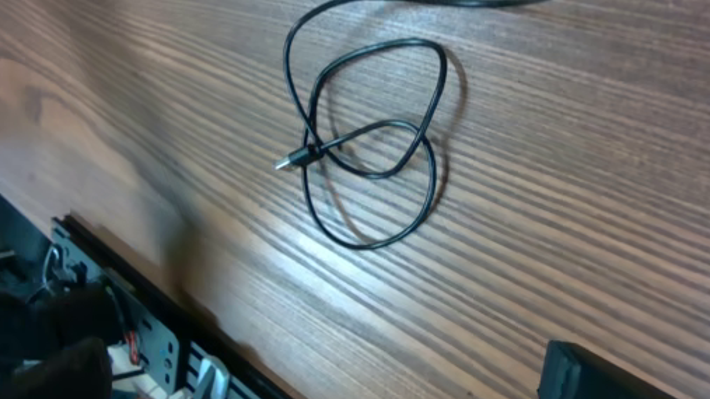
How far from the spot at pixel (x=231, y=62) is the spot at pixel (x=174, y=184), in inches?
About 4.8 inches.
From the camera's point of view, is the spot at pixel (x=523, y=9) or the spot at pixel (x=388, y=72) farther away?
The spot at pixel (x=388, y=72).
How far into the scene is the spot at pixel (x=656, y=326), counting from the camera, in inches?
About 7.8 inches.
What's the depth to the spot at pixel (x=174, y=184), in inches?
About 14.6 inches.
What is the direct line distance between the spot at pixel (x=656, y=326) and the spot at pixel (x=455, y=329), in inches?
About 3.6 inches.
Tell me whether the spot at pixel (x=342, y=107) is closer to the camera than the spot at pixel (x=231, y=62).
Yes.
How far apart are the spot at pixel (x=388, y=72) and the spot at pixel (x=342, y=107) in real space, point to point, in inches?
About 1.4 inches.
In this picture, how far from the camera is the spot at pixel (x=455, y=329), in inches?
About 9.9 inches.
